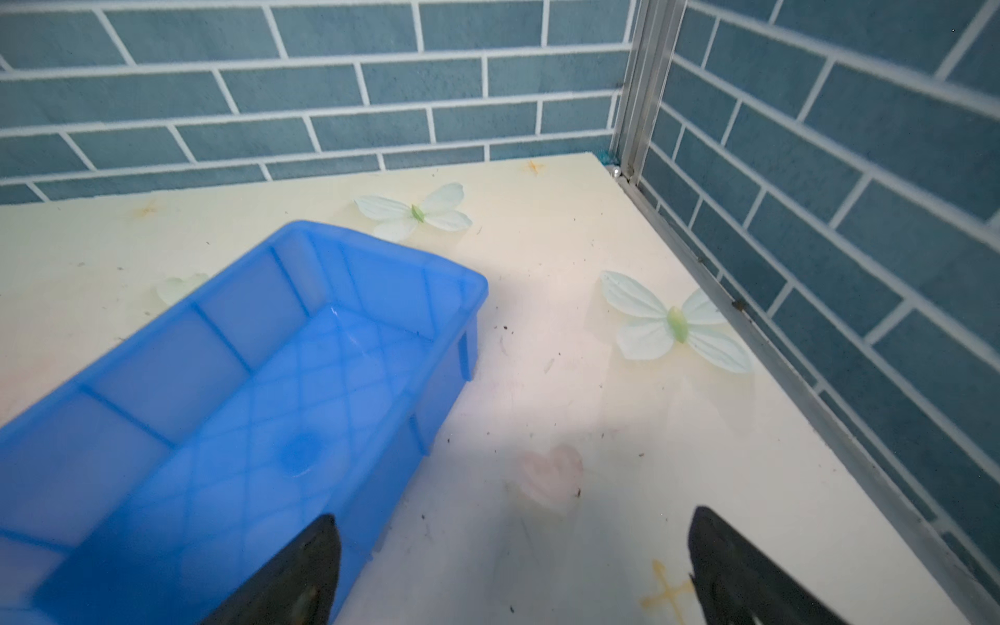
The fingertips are 8.0 centimetres off the work surface.
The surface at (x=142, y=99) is 6.6 centimetres above the work surface.
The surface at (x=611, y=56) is 8.6 centimetres above the work surface.
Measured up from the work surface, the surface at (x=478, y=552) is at 0.0 centimetres.
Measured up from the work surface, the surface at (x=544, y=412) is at 0.0 centimetres.
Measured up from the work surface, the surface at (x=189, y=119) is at 4.9 centimetres.
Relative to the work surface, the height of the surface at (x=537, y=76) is 7.2 centimetres.
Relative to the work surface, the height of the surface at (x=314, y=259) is 4.0 centimetres.
